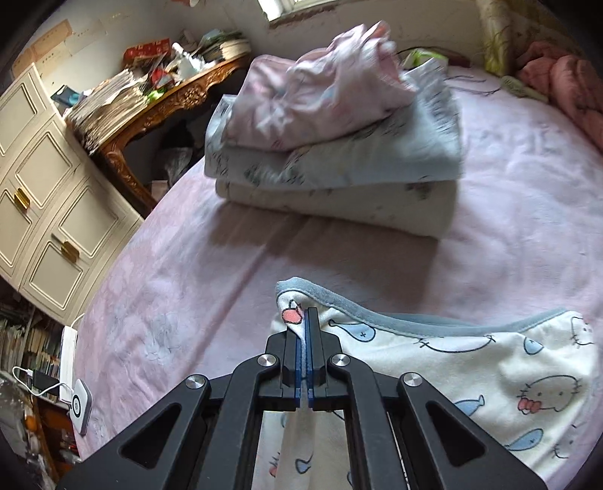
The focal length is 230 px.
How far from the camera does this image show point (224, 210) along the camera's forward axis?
313 millimetres

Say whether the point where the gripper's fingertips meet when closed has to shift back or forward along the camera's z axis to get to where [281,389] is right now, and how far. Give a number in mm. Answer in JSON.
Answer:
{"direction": "back", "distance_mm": 59}

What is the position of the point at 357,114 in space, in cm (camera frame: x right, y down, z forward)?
(4.6, -11.6, 16.2)

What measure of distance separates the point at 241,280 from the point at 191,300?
0.217 feet

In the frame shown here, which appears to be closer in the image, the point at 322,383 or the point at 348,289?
the point at 322,383

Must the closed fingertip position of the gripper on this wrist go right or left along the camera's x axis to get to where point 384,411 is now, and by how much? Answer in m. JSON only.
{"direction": "right", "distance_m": 0.022}

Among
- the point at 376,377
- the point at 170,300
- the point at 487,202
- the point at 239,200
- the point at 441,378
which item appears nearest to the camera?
the point at 376,377

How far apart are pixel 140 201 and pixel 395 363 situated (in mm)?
986

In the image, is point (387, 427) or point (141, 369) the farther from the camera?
point (141, 369)

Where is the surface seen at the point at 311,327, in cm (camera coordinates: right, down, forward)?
(0.5, 3.3, 10.3)

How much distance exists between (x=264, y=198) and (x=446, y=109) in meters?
0.213

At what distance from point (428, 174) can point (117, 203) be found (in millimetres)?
1055

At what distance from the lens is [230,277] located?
0.235m

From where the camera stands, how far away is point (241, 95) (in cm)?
21.2

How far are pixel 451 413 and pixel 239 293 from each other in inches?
8.02

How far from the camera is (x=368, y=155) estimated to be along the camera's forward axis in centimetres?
16.6

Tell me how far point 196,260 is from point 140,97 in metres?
0.879

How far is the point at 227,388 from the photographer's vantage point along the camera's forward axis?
6.3 centimetres

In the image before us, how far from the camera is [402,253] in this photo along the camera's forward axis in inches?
7.55

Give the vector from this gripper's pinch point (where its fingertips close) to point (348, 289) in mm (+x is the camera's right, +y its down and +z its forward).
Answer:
(38, -8, 60)

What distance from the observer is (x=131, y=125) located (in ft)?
1.911

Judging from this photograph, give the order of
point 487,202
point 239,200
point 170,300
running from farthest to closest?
point 239,200
point 170,300
point 487,202

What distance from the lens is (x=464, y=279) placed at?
159mm

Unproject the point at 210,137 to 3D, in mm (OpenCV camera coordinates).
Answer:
(-112, -144, 243)

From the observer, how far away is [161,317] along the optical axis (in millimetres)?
233

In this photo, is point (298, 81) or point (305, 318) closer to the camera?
point (305, 318)

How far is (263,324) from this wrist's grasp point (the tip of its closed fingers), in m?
0.076
